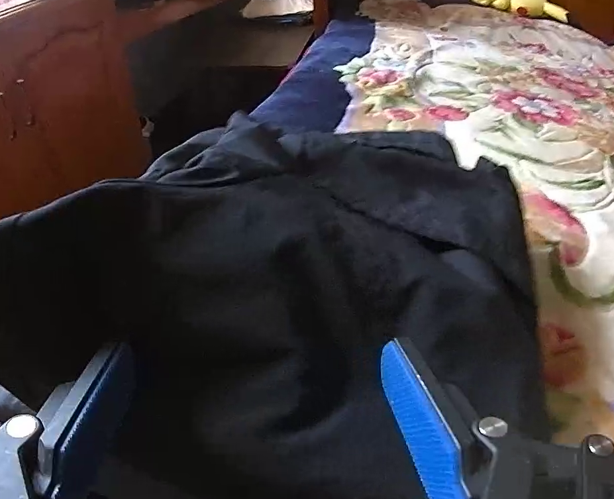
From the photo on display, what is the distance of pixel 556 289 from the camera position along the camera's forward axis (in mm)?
325

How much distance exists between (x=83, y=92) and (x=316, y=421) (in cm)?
88.2

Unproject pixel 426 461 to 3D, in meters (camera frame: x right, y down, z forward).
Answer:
(0.028, 0.047, 0.080)

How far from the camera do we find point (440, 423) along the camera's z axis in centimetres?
7.9

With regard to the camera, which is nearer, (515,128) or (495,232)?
(495,232)

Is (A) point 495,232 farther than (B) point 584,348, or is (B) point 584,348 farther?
(B) point 584,348

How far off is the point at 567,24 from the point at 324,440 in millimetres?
1820

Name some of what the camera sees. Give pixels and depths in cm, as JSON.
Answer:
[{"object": "black garment", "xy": [268, 272], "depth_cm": 15.1}]

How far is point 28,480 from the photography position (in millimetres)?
52

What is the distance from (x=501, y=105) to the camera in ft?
2.161

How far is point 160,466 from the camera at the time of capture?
0.126 meters

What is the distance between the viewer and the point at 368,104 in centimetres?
61.9

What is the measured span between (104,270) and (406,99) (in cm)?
62.7

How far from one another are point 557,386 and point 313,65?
0.728 metres

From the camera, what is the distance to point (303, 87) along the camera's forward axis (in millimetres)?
673

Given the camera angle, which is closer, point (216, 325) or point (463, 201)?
point (216, 325)

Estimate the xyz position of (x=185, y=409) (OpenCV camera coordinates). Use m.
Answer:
(-0.041, 0.057, 0.131)

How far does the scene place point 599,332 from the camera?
0.934 feet
